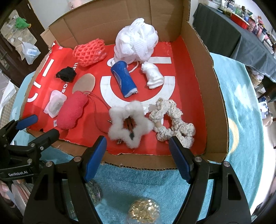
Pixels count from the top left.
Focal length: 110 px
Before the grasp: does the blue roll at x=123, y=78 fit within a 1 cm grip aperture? nope
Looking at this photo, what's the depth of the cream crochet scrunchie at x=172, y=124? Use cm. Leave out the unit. 13.7
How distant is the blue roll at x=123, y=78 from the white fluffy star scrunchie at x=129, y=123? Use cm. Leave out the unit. 7.4
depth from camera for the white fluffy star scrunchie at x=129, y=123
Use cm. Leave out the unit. 14.6
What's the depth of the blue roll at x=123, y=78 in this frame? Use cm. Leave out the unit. 16.7
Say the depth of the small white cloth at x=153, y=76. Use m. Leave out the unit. 0.157
